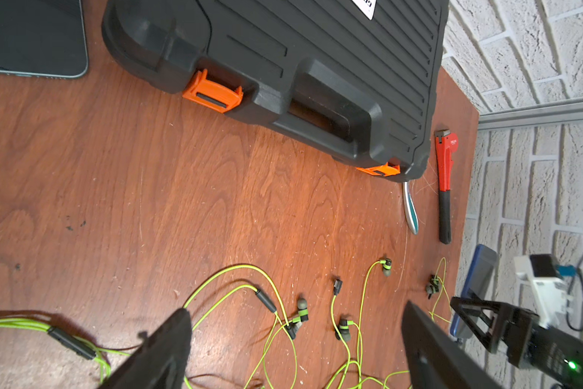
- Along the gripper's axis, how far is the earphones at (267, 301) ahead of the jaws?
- Around 126 mm
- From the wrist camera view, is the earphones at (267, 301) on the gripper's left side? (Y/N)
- Y
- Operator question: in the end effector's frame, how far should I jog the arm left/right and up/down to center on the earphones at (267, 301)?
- Left by 35 mm / down by 160 mm
